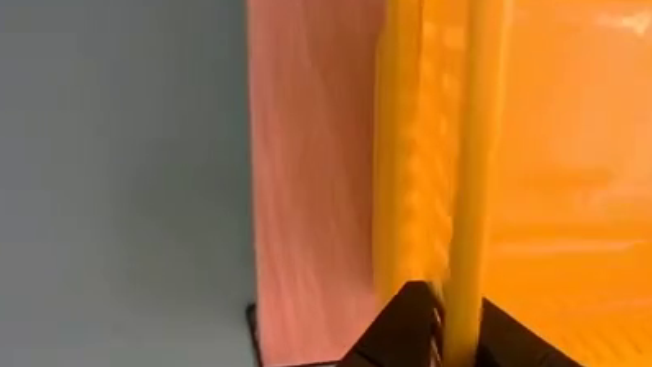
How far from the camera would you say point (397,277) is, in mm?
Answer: Around 162 millimeters.
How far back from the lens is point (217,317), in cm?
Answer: Around 21.1 centimeters.
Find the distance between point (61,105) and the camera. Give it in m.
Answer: Around 0.191 meters.
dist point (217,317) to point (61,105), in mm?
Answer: Around 92 millimeters.
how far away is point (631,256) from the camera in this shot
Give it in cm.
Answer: Around 20.3 centimeters.
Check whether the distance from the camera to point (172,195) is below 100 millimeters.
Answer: No.
